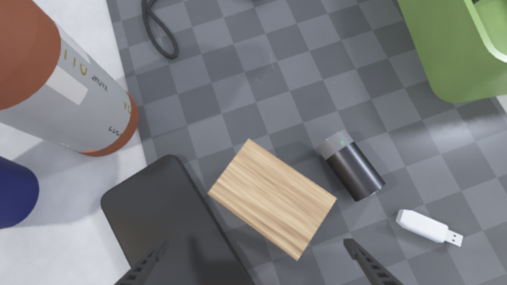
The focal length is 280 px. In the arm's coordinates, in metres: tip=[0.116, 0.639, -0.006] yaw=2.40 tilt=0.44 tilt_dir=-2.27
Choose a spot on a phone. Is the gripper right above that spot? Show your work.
Phone: at (195, 265)
Where the gripper would land: (257, 238)
Error right in the picture ≈ -0.045 m
Error up in the picture ≈ -0.017 m
Picture right, in the arm's axes = (cos(yaw), sin(yaw)) = (cos(2.40), sin(2.40)) = (-0.737, 0.675)
Picture up, in the arm's axes = (-sin(yaw), cos(yaw)) = (-0.675, -0.737)
Move = error right × picture right + error up × picture up = -0.045 × (-0.737, 0.675) + (-0.017) × (-0.675, -0.737) = (0.045, -0.018) m
Target = tip + move = (0.116, 0.639) + (0.045, -0.018) = (0.161, 0.621) m
Distance to move = √(0.045² + (-0.018)²) = 0.048 m
Lined up (within 0.02 m)? 0.048 ≥ 0.02, so no
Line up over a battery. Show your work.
Battery: at (351, 165)
Where the gripper would land: (257, 238)
Error right in the picture ≈ 0.069 m
Error up in the picture ≈ 0.050 m
Picture right, in the arm's axes = (cos(yaw), sin(yaw)) = (cos(2.40), sin(2.40)) = (-0.737, 0.675)
Picture up, in the arm's axes = (-sin(yaw), cos(yaw)) = (-0.675, -0.737)
Move = error right × picture right + error up × picture up = 0.069 × (-0.737, 0.675) + 0.050 × (-0.675, -0.737) = (-0.085, 0.010) m
Target = tip + move = (0.116, 0.639) + (-0.085, 0.010) = (0.031, 0.649) m
Distance to move = √((-0.085)² + 0.010²) = 0.086 m
Already lined up (within 0.02 m)? 0.086 ≥ 0.02, so no
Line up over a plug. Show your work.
Plug: at (427, 227)
Where the gripper would land: (257, 238)
Error right in the picture ≈ 0.124 m
Error up in the picture ≈ 0.007 m
Picture right, in the arm's axes = (cos(yaw), sin(yaw)) = (cos(2.40), sin(2.40)) = (-0.737, 0.675)
Picture up, in the arm's axes = (-sin(yaw), cos(yaw)) = (-0.675, -0.737)
Move = error right × picture right + error up × picture up = 0.124 × (-0.737, 0.675) + 0.007 × (-0.675, -0.737) = (-0.096, 0.079) m
Target = tip + move = (0.116, 0.639) + (-0.096, 0.079) = (0.020, 0.718) m
Distance to move = √((-0.096)² + 0.079²) = 0.124 m
Already lined up (within 0.02 m)? 0.124 ≥ 0.02, so no
